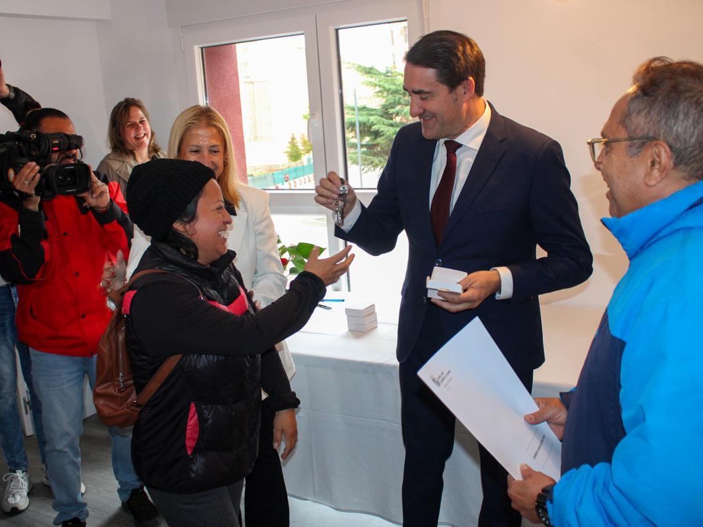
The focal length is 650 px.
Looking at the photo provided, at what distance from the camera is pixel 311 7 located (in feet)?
11.5

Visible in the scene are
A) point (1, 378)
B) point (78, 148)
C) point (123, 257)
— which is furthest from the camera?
point (1, 378)

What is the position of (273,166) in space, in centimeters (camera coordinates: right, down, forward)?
(-48, -59, 395)

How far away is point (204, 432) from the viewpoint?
1546 mm

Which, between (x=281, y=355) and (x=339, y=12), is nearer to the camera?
(x=281, y=355)

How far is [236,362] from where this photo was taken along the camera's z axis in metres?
1.58

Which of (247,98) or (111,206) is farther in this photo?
(247,98)

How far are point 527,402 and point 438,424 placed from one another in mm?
700

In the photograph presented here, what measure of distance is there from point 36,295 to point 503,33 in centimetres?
232

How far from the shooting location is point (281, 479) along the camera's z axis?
81.7 inches

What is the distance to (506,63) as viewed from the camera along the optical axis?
9.93ft

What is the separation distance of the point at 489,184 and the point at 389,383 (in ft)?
3.39

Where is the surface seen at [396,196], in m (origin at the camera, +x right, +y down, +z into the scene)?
(0.15, -0.23, 2.21)

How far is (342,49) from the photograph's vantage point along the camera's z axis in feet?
11.6

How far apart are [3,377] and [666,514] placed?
282 cm

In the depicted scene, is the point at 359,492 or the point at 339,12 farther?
the point at 339,12

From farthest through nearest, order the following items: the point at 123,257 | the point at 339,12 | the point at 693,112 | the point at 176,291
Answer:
1. the point at 339,12
2. the point at 123,257
3. the point at 176,291
4. the point at 693,112

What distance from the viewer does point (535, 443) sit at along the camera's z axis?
1.33 meters

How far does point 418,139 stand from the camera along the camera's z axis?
2090 millimetres

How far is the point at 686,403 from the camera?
0.87 m

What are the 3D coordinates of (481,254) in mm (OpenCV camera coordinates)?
(380, -27, 1904)

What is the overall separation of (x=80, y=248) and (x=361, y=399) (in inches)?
49.6

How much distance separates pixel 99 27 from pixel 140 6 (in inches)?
13.9
